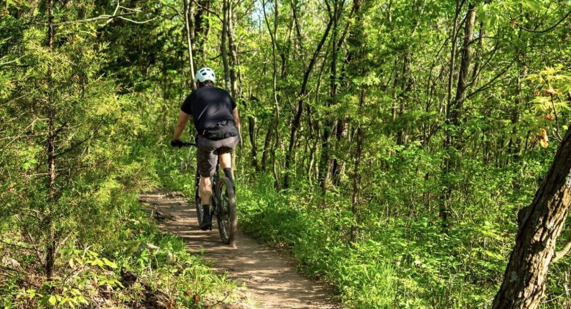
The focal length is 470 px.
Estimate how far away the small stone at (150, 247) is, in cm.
537.1
